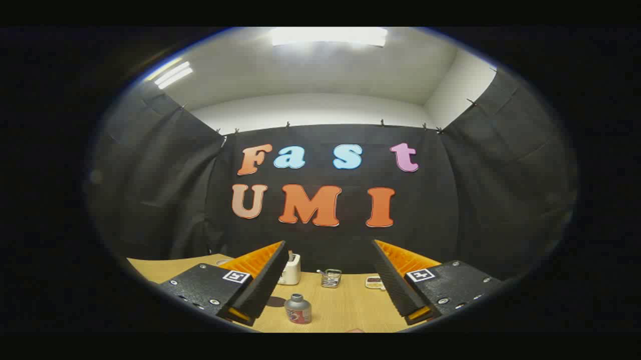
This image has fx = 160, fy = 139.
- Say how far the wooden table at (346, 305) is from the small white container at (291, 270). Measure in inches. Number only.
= 12.1
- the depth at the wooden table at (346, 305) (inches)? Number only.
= 19.4
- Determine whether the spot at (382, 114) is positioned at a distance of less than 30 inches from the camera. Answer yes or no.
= No.
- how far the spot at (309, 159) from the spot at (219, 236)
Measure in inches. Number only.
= 38.9
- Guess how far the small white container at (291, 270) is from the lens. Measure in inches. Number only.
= 25.3
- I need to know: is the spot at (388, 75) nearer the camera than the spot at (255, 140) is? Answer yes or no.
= No.
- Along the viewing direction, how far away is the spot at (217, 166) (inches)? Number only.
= 46.7
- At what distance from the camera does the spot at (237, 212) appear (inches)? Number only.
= 42.3
